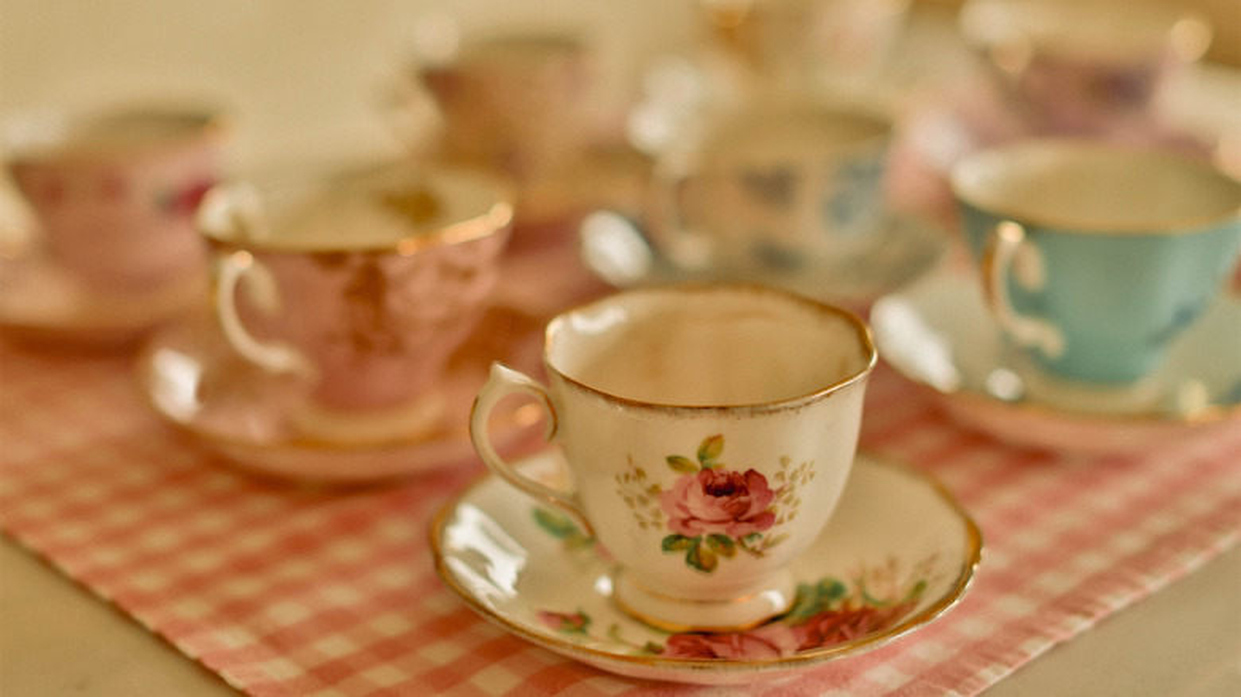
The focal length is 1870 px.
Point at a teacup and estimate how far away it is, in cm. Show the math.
Pixel: (697, 441)
Edge pixels: (672, 629), (716, 285)
Span in the image = sqrt((716 - 672)^2 + (629 - 285)^2) = 347 px
Actual span: about 9.1 cm
Depth = focal length * actual span / span in the image = 1870 * 9.1 / 347 = 49.0 cm
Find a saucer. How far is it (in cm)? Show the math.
Pixel: (828, 618)
Edge pixels: (446, 580), (971, 575)
Span in the image = sqrt((971 - 446)^2 + (580 - 575)^2) = 525 px
Actual span: about 14.2 cm
Depth = focal length * actual span / span in the image = 1870 * 14.2 / 525 = 50.6 cm
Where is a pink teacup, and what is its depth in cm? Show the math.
Pixel: (355, 285)
Edge pixels: (215, 301), (498, 269)
Span in the image = sqrt((498 - 215)^2 + (301 - 269)^2) = 285 px
Actual span: about 9.0 cm
Depth = focal length * actual span / span in the image = 1870 * 9.0 / 285 = 59.1 cm
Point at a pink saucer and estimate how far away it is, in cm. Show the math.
Pixel: (272, 403)
Edge pixels: (148, 400), (540, 412)
Span in the image = sqrt((540 - 148)^2 + (412 - 400)^2) = 392 px
Actual span: about 12.7 cm
Depth = focal length * actual span / span in the image = 1870 * 12.7 / 392 = 60.6 cm
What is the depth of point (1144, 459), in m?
0.581
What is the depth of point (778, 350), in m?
0.519
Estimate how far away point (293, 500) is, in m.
0.575
